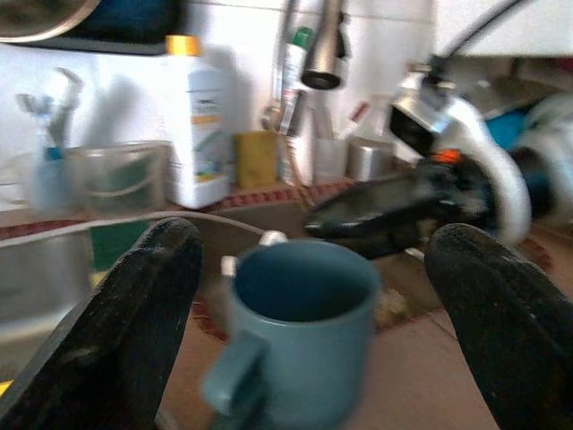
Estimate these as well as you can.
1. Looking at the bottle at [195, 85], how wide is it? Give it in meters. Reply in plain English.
The true width of the bottle at [195, 85] is 0.075 m.
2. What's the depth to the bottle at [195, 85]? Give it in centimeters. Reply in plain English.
The depth of the bottle at [195, 85] is 45.3 cm.
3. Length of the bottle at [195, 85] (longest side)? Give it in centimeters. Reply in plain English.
At full length, the bottle at [195, 85] measures close to 22.0 cm.
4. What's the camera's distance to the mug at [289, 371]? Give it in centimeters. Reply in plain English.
The distance from the camera to the mug at [289, 371] is 17.4 cm.
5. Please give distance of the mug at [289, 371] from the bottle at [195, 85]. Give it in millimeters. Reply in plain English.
A straight line from the mug at [289, 371] to the bottle at [195, 85] would be 383 mm long.
